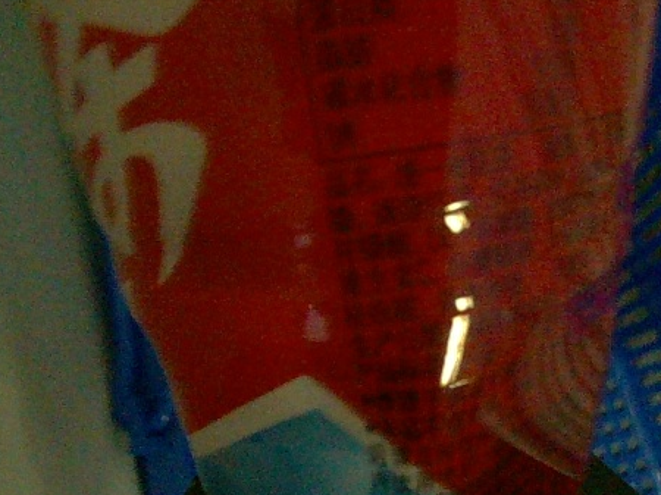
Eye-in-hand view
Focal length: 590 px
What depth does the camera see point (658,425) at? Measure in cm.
43.0 cm

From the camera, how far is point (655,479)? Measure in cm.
43.7 cm

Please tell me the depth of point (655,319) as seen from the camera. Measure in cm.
41.8 cm

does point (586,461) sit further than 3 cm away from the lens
yes

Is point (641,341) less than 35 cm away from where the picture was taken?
no

